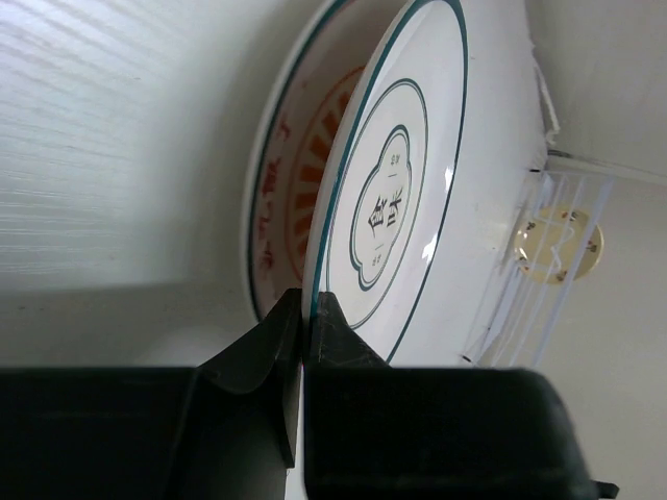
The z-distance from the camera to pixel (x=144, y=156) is 10.8 centimeters.
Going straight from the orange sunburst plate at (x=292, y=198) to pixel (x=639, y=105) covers 58.9 centimeters.
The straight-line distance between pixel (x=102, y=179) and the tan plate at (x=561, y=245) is 80.1 centimeters.
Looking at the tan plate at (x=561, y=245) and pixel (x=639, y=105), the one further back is the tan plate at (x=561, y=245).
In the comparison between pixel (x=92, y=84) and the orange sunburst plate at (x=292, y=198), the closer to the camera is pixel (x=92, y=84).
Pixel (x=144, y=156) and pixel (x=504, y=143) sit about 44.1 centimeters from each other.
